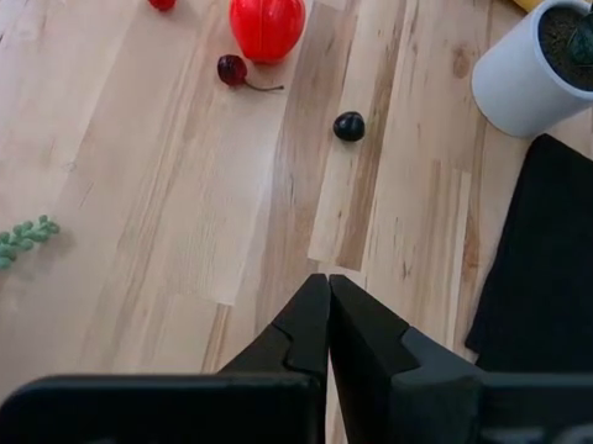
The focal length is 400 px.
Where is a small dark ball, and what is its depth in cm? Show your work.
Pixel: (349, 123)
Edge pixels: (334, 126), (365, 126)
Apparent size = 365 - 334 = 31 px
Actual size ≈ 2.5 cm
Distance from the camera = focal length × actual size / apparent size = 400 × 2.5 / 31 = 32.3 cm
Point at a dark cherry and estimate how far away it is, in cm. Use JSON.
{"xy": [234, 72], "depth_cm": 30.5}
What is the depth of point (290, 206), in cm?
31.1
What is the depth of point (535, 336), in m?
0.325
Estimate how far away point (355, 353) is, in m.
0.075
